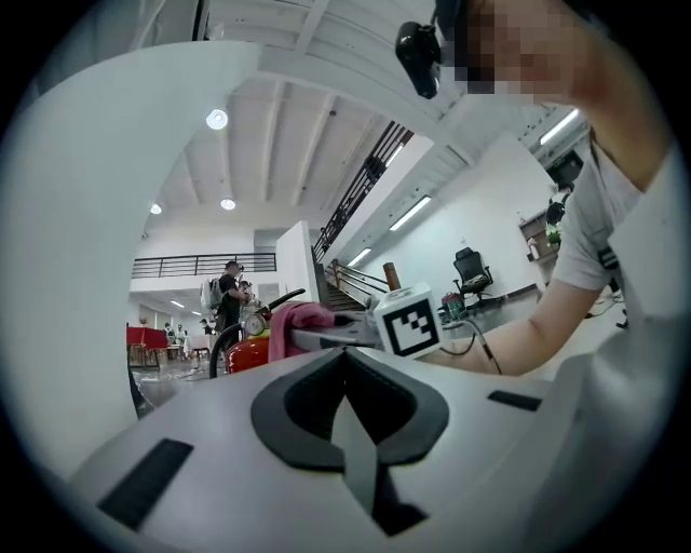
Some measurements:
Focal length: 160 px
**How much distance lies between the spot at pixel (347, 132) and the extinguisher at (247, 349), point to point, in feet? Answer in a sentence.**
It comes to 20.5 feet.

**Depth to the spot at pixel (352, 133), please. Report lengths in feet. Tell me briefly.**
14.3 feet, roughly.

